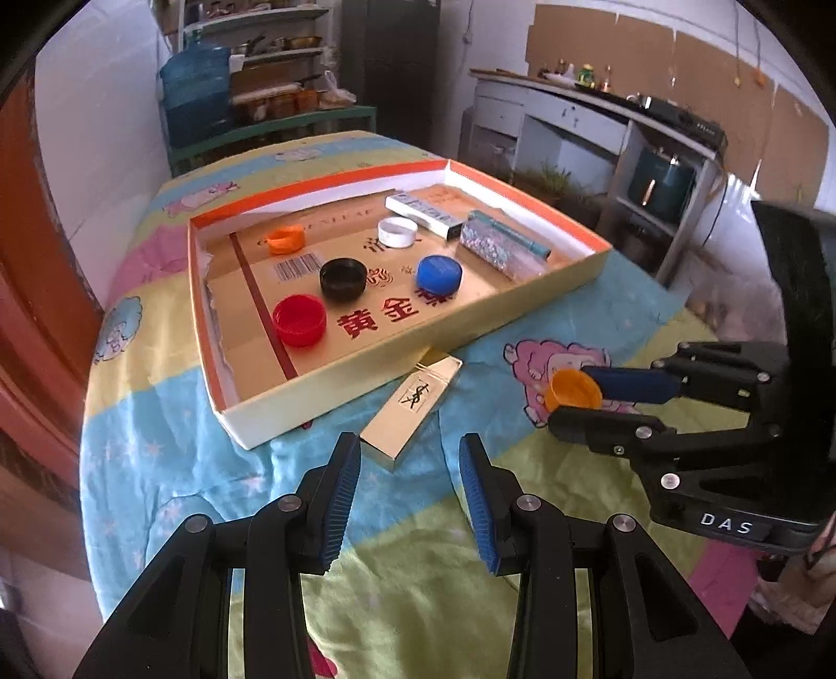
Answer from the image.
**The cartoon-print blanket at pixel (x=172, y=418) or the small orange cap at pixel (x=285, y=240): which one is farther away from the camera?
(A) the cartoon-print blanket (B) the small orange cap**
B

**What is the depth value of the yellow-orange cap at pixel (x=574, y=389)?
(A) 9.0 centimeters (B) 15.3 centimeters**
B

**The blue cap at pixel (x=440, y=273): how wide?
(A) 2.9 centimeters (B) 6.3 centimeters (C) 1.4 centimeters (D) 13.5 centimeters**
A

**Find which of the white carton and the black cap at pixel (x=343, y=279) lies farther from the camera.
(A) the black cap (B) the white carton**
B

